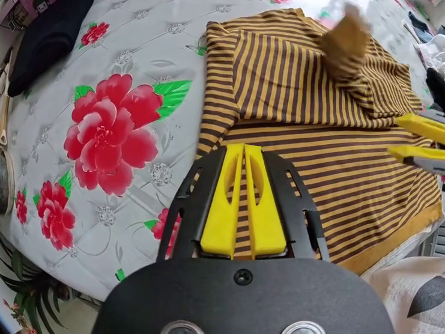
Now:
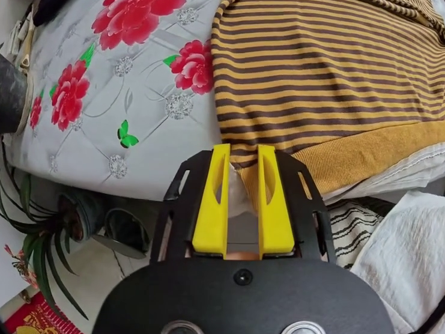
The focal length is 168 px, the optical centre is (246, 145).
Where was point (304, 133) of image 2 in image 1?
hidden
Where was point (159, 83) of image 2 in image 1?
[145, 245]
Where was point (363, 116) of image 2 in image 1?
hidden
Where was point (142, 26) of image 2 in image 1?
[116, 175]
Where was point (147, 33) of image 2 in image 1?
[123, 187]
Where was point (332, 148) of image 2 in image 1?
hidden
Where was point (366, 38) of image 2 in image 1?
[335, 181]
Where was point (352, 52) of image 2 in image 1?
[318, 204]
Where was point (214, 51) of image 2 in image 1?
hidden
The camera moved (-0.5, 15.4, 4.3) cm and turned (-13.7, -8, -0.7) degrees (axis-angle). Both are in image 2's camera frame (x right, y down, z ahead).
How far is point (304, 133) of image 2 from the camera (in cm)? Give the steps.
In image 1: hidden, so can't triangulate
Depth ≈ 16.3 cm
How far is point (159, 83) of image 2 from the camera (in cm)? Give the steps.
In image 1: (145, 245)
Lens distortion: too large to triangulate
Depth ≈ 17.3 cm
